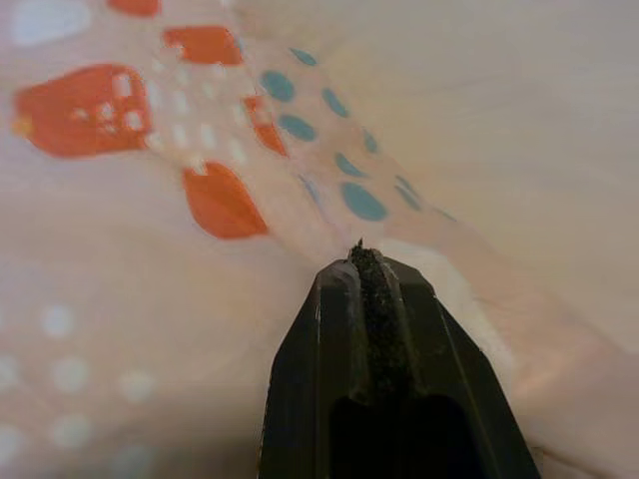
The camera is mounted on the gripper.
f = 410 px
**Question:** what depth is the spot at pixel (291,183) at
Give it in m. Digits only.
**Answer:** 0.124

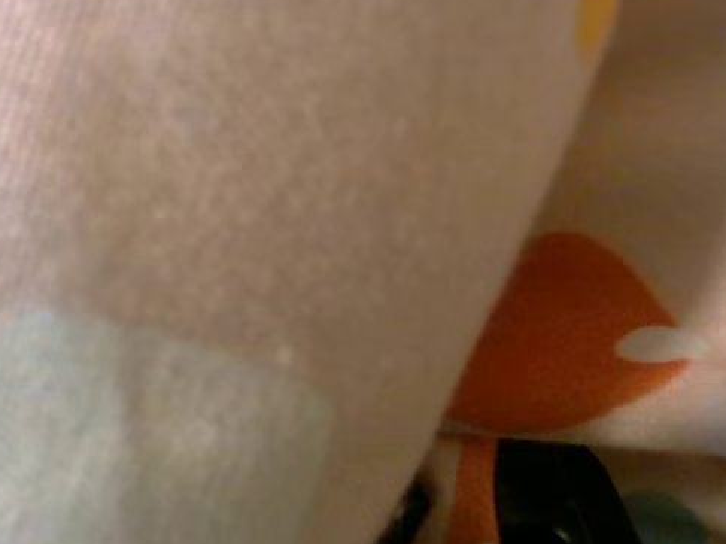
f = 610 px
**Question:** what depth is the spot at pixel (63,124) at
Give it in m. Digits only.
**Answer:** 0.058

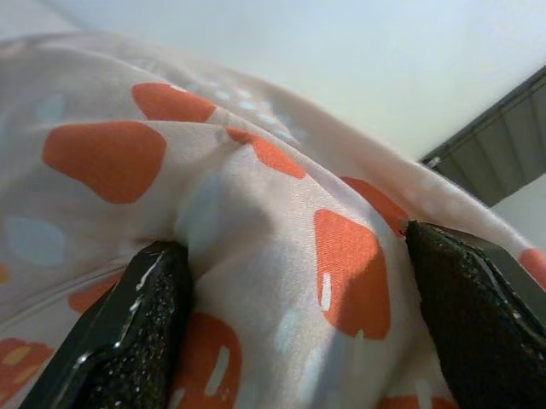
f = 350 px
**Question:** what depth is the spot at pixel (187,211) at
Give it in m. Digits only.
**Answer:** 0.090

